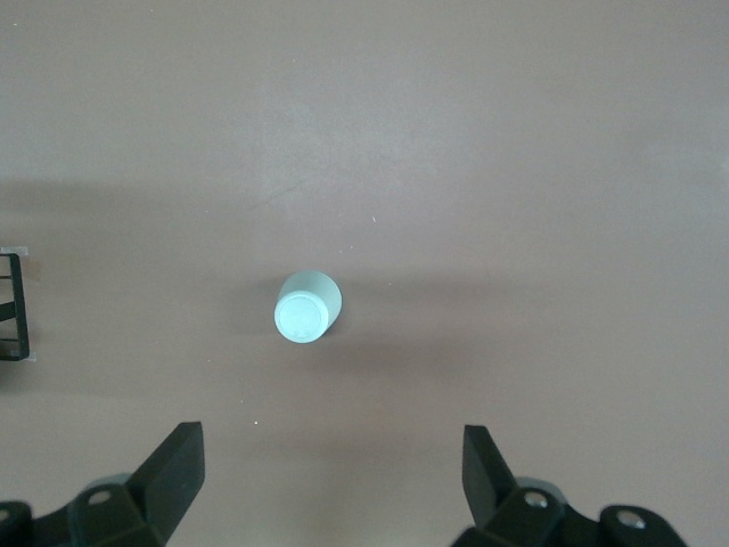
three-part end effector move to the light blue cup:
1.7 inches left, 0.2 inches up and 11.3 inches forward
